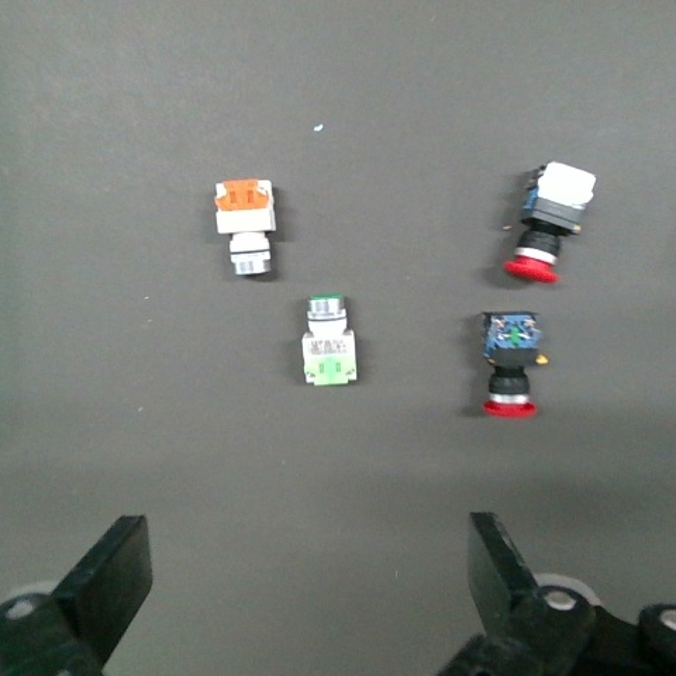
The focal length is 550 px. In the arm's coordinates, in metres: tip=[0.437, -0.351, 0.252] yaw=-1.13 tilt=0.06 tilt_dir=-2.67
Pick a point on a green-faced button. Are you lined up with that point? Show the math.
Green-faced button: pixel (328, 342)
Spot straight below the gripper: (330, 383)
Gap right in the image ≈ -0.001 m
Gap up in the image ≈ 0.029 m
Image right, in the arm's axes = (cos(yaw), sin(yaw)) = (cos(-1.13), sin(-1.13)) = (0.427, -0.904)
Image up, in the arm's axes = (-sin(yaw), cos(yaw)) = (0.904, 0.427)
Move = gap right × image right + gap up × image up = -0.001 × (0.427, -0.904) + 0.029 × (0.904, 0.427) = (0.026, 0.013) m
Target = tip + move = (0.437, -0.351) + (0.026, 0.013) = (0.463, -0.338) m
Distance to move = √(0.026² + 0.013²) = 0.029 m
Lined up (within 0.02 m)? 0.029 ≥ 0.02, so no
